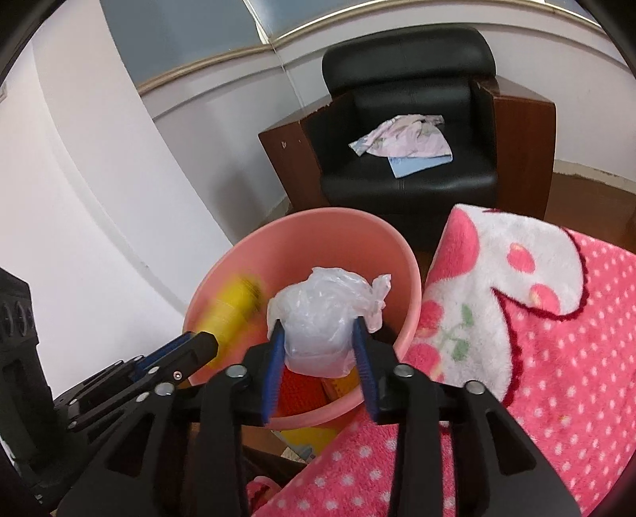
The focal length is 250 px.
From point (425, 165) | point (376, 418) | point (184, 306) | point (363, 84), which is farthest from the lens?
point (363, 84)

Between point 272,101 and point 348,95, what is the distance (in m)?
0.519

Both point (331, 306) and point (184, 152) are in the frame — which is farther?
point (184, 152)

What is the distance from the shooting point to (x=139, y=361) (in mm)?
117

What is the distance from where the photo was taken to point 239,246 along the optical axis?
11.02 inches

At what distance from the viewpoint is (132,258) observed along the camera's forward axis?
0.645 m

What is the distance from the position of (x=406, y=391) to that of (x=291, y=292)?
7.9cm

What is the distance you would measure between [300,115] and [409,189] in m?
0.445

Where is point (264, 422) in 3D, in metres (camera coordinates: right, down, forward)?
(-0.017, 0.051, 0.064)

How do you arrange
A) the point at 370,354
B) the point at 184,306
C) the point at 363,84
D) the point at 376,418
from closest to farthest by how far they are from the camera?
1. the point at 376,418
2. the point at 370,354
3. the point at 184,306
4. the point at 363,84

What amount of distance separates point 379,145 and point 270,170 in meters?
0.746

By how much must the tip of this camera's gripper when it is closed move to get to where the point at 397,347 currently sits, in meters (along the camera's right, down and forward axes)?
(0.045, 0.014, 0.005)

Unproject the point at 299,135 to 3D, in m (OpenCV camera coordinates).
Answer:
(-0.063, -0.392, 0.689)

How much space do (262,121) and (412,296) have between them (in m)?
1.323

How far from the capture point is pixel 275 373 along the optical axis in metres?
0.086

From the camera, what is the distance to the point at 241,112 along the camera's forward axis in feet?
3.379

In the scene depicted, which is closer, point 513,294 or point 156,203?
point 513,294

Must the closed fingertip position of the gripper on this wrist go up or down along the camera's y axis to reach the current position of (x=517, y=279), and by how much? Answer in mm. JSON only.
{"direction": "up", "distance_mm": 22}

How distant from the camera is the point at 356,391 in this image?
124 millimetres

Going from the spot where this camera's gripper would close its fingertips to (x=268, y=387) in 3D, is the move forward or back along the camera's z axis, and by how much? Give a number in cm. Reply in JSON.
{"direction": "back", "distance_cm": 5.4}

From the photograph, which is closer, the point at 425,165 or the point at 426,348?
the point at 426,348

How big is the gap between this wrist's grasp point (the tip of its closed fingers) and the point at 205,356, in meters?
0.076

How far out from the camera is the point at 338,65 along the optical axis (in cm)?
88.4

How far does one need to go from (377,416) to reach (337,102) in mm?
1003

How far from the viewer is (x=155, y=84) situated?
584mm

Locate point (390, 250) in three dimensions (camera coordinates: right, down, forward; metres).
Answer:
(0.061, -0.010, 0.205)

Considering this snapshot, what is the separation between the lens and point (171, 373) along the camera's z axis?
0.106 m
